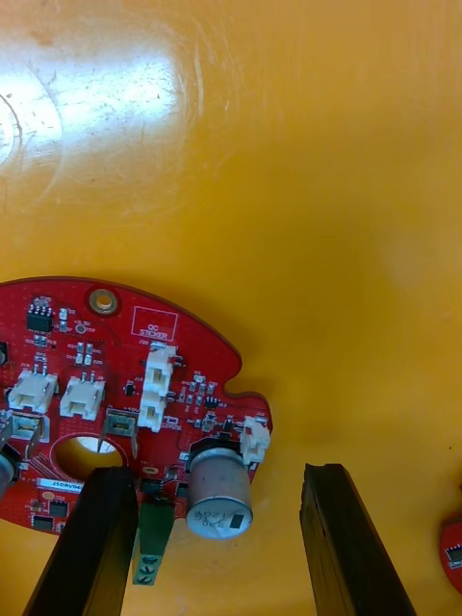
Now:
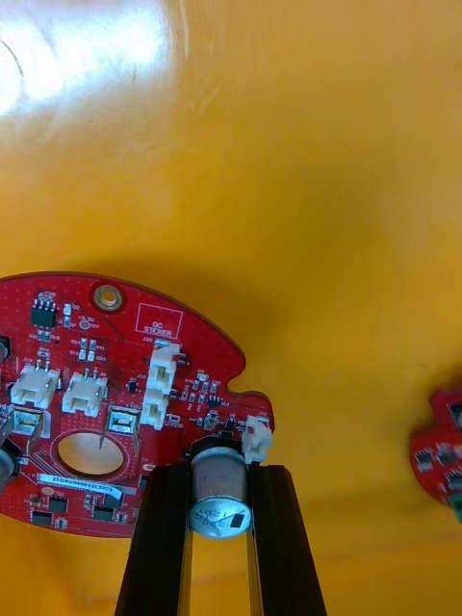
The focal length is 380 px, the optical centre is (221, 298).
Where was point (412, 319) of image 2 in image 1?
[442, 397]
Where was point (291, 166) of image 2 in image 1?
[311, 232]
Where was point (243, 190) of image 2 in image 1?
[257, 257]
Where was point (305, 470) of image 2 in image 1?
hidden
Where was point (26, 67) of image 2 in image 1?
[22, 123]
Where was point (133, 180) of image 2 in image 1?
[135, 244]
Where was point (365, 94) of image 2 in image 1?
[393, 159]
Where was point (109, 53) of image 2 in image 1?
[114, 110]
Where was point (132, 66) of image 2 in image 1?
[139, 124]
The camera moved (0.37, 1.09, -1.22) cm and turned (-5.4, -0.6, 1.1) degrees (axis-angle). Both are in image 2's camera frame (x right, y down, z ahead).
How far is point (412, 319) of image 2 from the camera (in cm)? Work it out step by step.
Same point in image 1: (442, 397)
Lens distortion: small
Without the rotation = (442, 397) rotated by (5.4, 0.6, -1.1) degrees = (445, 356)
Parallax in y = 356 − 319 = 37 px
Pixels from centre = 356 − 298 = 58 px
Depth = (focal length × move down − pixels from centre × move ahead) ÷ parallax = (380 × 1.09 − 58 × (-1.22)) ÷ 37 = (414.2 − (-70.76)) ÷ 37 = 484.96 ÷ 37 = 13.1 cm
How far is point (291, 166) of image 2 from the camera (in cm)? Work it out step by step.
Same point in image 1: (311, 232)
Lens distortion: small
Without the rotation = (311, 232) rotated by (5.4, 0.6, -1.1) degrees = (316, 192)
Parallax in y = 192 − 166 = 26 px
Pixels from centre = 192 − 298 = -106 px
Depth = (focal length × move down − pixels from centre × move ahead) ÷ parallax = (380 × 1.09 − (-106) × (-1.22)) ÷ 26 = (414.2 − 129.32) ÷ 26 = 284.88 ÷ 26 = 11.0 cm
